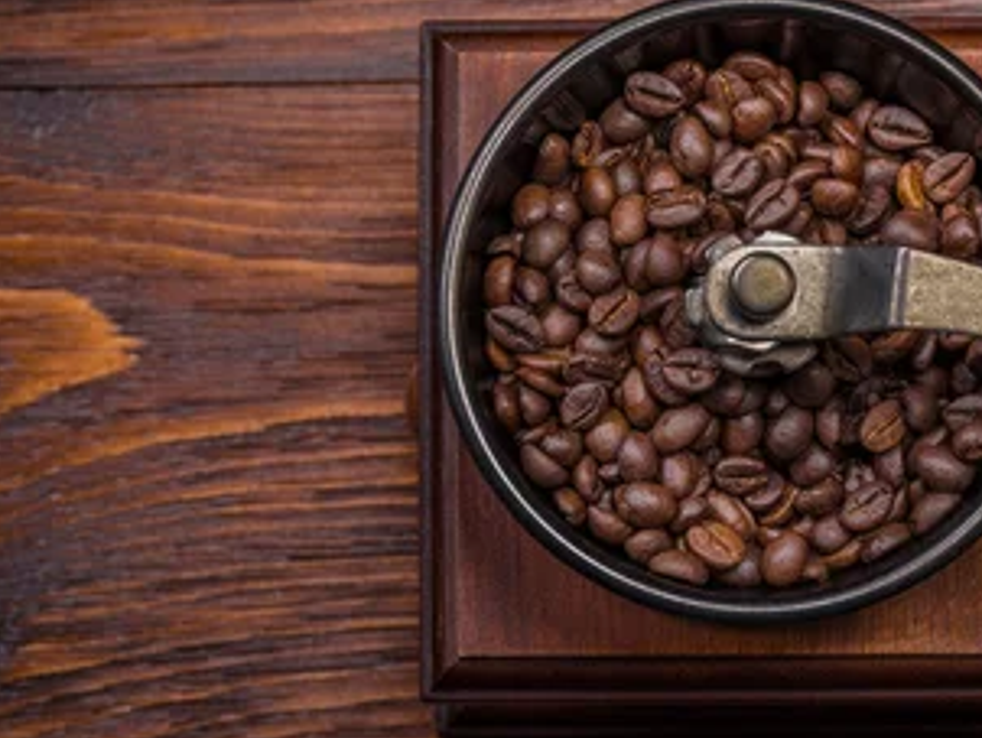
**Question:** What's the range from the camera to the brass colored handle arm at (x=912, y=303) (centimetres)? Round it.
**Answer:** 47

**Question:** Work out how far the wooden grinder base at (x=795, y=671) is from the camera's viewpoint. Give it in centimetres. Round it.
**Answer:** 53

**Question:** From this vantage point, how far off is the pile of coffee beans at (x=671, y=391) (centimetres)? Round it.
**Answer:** 51

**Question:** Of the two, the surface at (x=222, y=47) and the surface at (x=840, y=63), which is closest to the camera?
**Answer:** surface at (x=840, y=63)

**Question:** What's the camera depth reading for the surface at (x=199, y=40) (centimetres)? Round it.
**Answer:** 61

